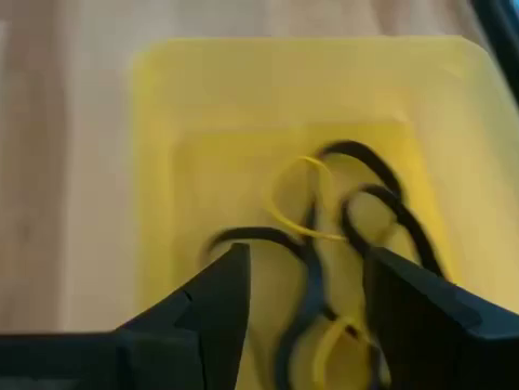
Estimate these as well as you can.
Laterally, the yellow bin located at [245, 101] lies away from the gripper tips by 3.0 centimetres left.
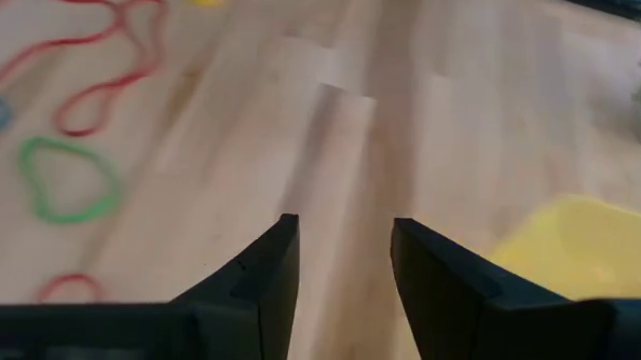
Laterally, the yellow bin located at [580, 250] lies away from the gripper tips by 15.0 centimetres right.
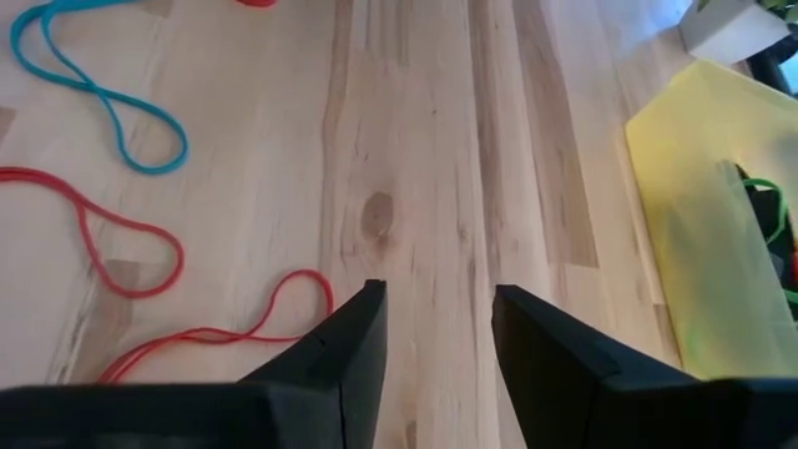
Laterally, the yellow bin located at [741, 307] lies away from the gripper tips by 18.1 centimetres right.
